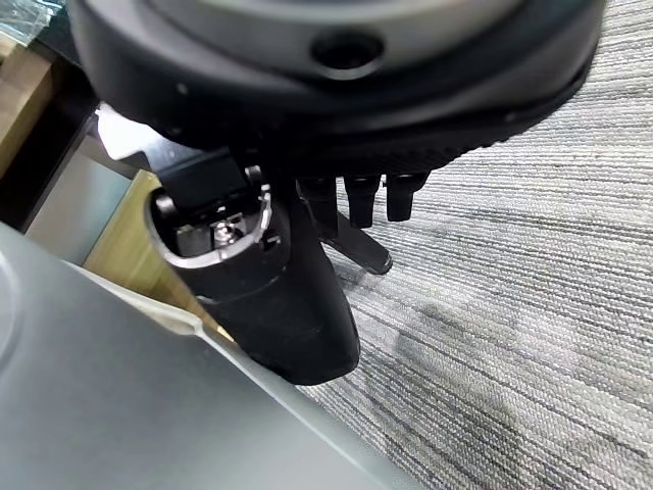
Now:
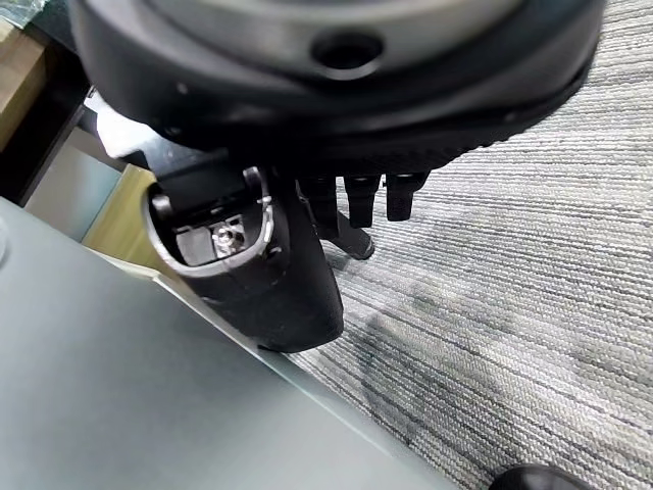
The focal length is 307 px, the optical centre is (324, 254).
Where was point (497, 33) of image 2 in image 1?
on the gripper
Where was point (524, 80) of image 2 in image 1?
on the gripper
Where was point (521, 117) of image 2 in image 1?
on the gripper
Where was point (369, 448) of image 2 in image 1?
out of view
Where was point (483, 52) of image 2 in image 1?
on the gripper
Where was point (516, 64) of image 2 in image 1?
on the gripper
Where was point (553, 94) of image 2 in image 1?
on the gripper
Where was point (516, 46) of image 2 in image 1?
on the gripper
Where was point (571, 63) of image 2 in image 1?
on the gripper
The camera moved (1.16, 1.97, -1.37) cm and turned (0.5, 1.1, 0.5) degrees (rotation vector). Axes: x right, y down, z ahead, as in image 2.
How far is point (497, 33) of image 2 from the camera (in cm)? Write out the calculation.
In image 1: it moves with the camera, so can't triangulate
Estimated depth ~ 4.1 cm
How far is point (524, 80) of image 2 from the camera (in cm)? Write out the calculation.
In image 1: it moves with the camera, so can't triangulate
Estimated depth ~ 4.7 cm
